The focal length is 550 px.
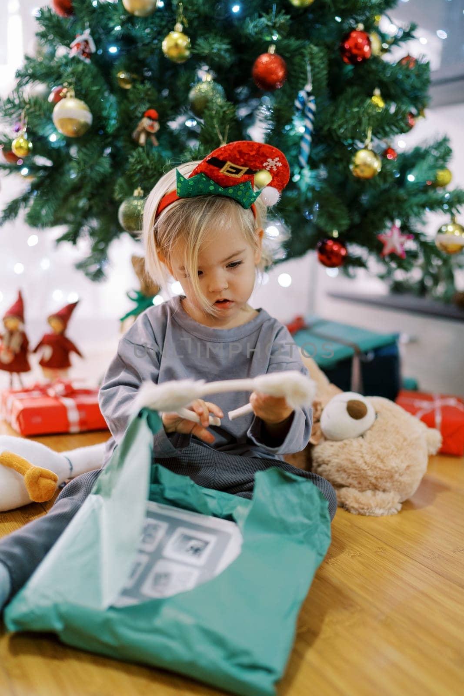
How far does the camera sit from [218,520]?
2.22 ft

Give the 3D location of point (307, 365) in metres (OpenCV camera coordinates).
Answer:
(0.15, 0.04, 1.13)

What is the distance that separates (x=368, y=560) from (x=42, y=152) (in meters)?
0.98

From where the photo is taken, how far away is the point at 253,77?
0.98 meters

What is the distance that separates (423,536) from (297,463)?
24cm

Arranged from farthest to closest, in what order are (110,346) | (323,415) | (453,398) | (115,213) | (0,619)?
(110,346) → (453,398) → (115,213) → (323,415) → (0,619)

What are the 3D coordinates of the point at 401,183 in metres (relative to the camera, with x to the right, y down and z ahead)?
(0.37, -0.36, 1.21)

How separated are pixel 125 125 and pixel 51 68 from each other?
0.18 metres

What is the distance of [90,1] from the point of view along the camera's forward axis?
998mm

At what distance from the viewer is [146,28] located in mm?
986

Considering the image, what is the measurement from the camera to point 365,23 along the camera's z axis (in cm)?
107

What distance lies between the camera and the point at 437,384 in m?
1.73

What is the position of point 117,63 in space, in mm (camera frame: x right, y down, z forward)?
(-217, -538, 1040)

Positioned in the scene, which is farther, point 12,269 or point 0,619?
point 12,269

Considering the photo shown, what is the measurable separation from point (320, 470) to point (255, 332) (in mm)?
289

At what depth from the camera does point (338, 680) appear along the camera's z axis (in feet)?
1.85

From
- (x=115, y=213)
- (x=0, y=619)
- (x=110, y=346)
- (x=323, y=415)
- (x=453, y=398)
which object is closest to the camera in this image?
(x=0, y=619)

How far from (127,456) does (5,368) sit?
80cm

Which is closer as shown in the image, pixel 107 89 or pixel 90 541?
pixel 90 541

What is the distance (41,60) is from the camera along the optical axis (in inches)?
42.8

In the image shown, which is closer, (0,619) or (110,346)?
(0,619)

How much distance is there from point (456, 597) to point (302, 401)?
37 centimetres

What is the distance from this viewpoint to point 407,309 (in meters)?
1.80
